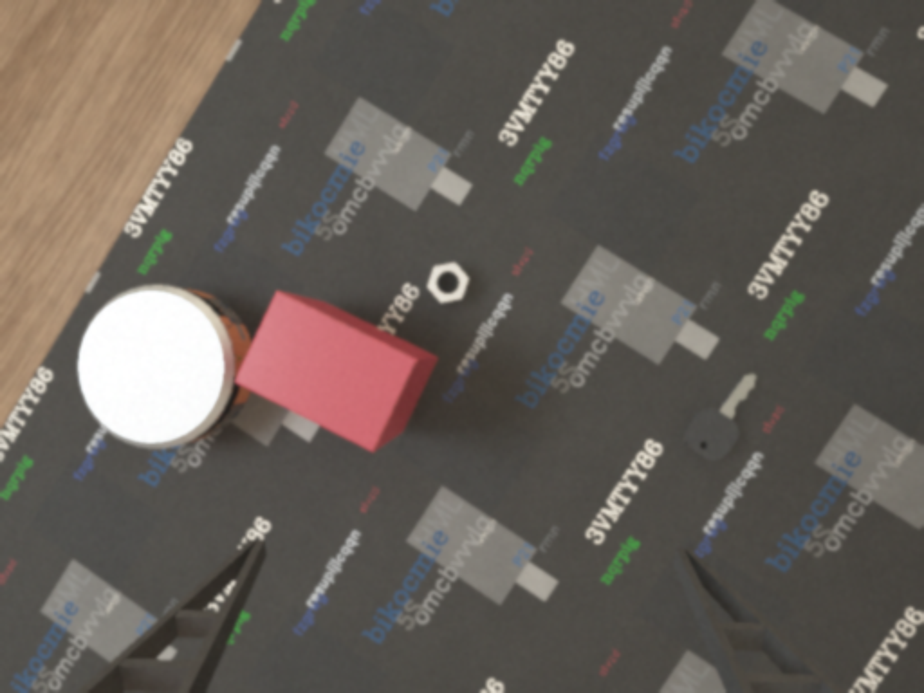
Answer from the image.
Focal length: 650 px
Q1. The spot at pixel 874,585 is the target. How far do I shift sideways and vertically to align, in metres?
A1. 0.207 to the right, 0.143 down

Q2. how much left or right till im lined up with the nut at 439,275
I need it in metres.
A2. 0.018 to the left

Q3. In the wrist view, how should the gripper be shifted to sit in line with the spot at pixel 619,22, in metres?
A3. 0.077 to the right, 0.129 up

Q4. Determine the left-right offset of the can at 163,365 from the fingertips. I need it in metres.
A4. 0.159 to the left

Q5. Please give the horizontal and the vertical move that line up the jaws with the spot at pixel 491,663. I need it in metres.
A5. 0.011 to the right, 0.195 down

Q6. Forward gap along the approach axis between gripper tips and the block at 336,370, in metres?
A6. 0.150

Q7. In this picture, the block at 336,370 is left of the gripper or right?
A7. left

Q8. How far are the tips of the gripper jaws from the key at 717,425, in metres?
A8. 0.239

